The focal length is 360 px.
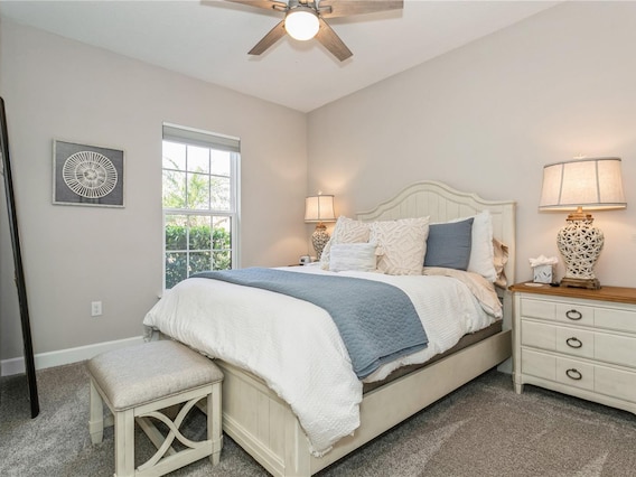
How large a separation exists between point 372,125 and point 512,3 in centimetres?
154

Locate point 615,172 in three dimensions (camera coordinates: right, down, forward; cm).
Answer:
(169, -37, 209)

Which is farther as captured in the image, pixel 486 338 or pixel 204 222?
pixel 204 222

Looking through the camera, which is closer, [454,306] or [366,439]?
[366,439]

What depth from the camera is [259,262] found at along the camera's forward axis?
159 inches

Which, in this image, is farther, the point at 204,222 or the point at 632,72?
the point at 204,222

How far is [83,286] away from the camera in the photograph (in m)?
2.91

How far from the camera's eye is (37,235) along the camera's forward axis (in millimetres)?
2711

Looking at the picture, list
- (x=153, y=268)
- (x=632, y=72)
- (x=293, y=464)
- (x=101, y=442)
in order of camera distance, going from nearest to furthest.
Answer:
(x=293, y=464), (x=101, y=442), (x=632, y=72), (x=153, y=268)

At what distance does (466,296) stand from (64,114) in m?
3.25

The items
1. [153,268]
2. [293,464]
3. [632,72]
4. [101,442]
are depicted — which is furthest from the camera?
[153,268]

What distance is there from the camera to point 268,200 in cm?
414

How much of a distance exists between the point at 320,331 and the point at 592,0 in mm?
2770

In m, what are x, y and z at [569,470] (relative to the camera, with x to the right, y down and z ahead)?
(1.08, 1.00, 1.57)

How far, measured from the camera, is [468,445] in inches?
69.0

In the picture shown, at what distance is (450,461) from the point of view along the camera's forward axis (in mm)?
1620

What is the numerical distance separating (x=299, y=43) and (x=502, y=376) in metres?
3.02

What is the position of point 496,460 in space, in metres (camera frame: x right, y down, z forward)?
(0.80, 1.00, 1.64)

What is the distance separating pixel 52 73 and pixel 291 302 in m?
2.77

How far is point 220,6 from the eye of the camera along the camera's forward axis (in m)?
2.47

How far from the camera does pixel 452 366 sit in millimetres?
2094

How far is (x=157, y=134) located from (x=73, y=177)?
0.80 meters

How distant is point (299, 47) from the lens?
3043mm
